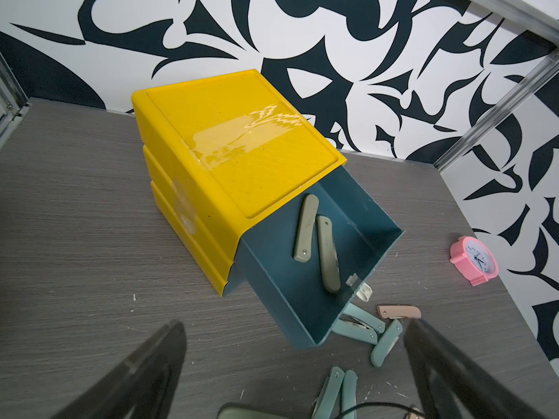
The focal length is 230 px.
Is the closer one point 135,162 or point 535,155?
point 135,162

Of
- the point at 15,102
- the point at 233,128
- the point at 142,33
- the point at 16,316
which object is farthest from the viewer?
the point at 15,102

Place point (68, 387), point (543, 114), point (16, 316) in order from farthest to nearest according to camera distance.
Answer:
point (543, 114)
point (16, 316)
point (68, 387)

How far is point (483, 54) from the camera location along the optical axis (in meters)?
0.539

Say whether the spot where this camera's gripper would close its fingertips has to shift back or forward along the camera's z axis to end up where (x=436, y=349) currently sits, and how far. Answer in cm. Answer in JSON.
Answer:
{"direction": "back", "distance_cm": 2.1}

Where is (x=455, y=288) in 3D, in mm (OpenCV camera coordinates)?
(427, 178, 551)

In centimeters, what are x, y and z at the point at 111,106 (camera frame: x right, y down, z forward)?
(-38.5, -22.3, 55.4)

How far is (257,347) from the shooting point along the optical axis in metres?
0.378

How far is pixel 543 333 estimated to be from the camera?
56.8 centimetres

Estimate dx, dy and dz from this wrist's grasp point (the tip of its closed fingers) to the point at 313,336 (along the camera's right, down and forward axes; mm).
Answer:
(28, 66, 129)

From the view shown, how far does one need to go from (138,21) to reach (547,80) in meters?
0.975

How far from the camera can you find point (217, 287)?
1.233 feet

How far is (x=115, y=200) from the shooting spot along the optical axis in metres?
0.439

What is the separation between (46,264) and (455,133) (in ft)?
3.417

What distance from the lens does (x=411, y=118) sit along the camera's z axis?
2.224 feet

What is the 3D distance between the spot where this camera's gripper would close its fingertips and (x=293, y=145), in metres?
0.236

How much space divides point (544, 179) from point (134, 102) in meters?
0.905

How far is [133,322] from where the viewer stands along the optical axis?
354 mm

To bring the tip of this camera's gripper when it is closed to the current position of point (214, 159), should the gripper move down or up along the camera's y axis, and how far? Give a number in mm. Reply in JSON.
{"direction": "up", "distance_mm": 97}

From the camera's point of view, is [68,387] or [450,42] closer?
[68,387]

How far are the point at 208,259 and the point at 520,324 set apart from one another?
0.737 metres

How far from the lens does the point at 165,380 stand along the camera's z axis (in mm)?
88

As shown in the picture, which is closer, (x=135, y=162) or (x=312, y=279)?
(x=312, y=279)

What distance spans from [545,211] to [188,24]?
0.931 meters

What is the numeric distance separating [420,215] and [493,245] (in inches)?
10.12

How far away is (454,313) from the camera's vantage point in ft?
1.683

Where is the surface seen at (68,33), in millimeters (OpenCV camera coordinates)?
(-390, -305, 445)
